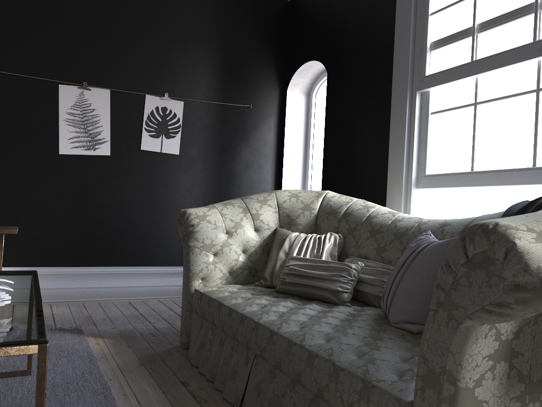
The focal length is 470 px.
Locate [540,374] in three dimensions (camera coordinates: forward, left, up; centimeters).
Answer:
(129, -74, -44)

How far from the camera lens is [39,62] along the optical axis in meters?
4.37

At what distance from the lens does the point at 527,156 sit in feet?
9.10

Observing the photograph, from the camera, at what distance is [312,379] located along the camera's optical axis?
5.71ft

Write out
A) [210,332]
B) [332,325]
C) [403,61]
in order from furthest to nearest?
[403,61] > [210,332] > [332,325]

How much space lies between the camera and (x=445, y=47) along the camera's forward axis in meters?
3.30

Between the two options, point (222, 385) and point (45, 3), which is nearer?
point (222, 385)

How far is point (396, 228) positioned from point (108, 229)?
9.87ft

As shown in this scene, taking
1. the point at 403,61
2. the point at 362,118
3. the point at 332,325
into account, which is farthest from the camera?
the point at 362,118

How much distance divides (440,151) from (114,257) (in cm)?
323

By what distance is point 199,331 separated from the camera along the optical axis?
2.90 m

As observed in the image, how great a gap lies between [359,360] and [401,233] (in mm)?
1311

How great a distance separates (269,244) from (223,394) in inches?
49.6

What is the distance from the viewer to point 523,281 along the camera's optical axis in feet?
3.33

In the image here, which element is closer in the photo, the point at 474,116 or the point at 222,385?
the point at 222,385

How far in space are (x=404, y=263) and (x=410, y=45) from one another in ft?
6.63

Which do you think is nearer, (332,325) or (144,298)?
(332,325)

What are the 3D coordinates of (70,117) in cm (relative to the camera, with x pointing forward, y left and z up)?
(451, 192, 91)

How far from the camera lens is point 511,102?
9.48 feet

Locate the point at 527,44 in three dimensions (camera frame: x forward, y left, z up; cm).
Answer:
(273, -149, 98)

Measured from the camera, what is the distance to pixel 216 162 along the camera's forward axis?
5206mm

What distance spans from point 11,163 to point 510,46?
4120 millimetres

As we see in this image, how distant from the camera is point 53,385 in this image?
2.39 meters
